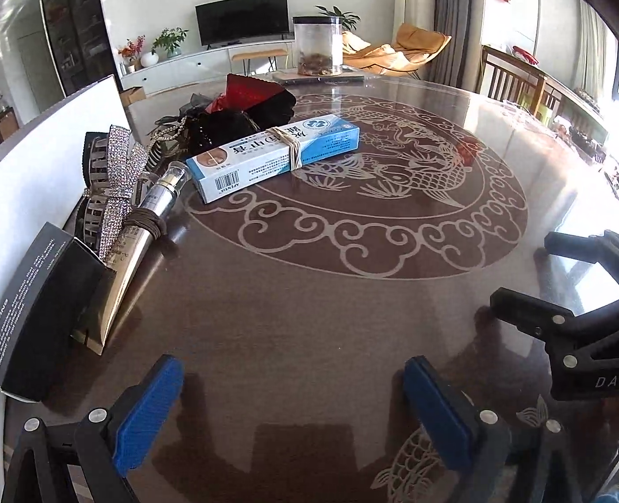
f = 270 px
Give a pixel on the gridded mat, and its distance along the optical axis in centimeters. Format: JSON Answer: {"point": null, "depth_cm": null}
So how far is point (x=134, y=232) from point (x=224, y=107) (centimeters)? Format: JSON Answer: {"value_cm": 15.7}
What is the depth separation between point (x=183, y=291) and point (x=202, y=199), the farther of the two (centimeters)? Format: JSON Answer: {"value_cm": 5.2}
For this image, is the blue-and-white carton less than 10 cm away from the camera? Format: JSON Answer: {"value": false}
